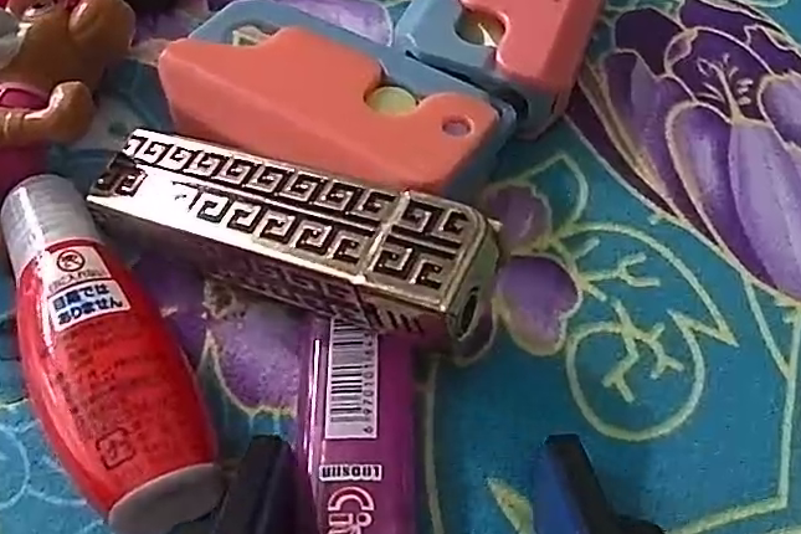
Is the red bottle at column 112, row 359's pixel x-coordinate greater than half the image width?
no

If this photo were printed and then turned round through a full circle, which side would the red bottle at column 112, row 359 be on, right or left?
left

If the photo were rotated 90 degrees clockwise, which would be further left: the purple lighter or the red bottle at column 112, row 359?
the purple lighter

